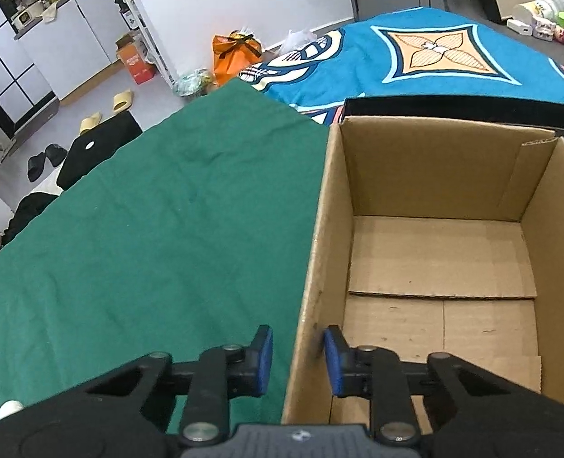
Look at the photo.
[request] Is the surface at [522, 172] nearer than 42 centimetres to the camera or not? (yes/no)
[reply] Yes
[request] Checking: how far is the surface at [81, 91] from my camera right now?
[reply] 205.7 centimetres
[request] How far away does the surface at [520, 99] sit from the point where this was shot?
[reply] 26.4 centimetres
[request] The surface at [289, 61] or the surface at [516, 70]: which one is farther away from the camera?
[reply] The surface at [289, 61]
[request] Tell me if the surface at [144, 296] is beyond 74 centimetres from the camera. (yes/no)
[reply] No
[request] The surface at [522, 172] from the surface at [289, 61], distance?
[reply] 39.3 centimetres
[request] How far off is the surface at [157, 243] from whoever took this picture?
[reply] 33.9 centimetres
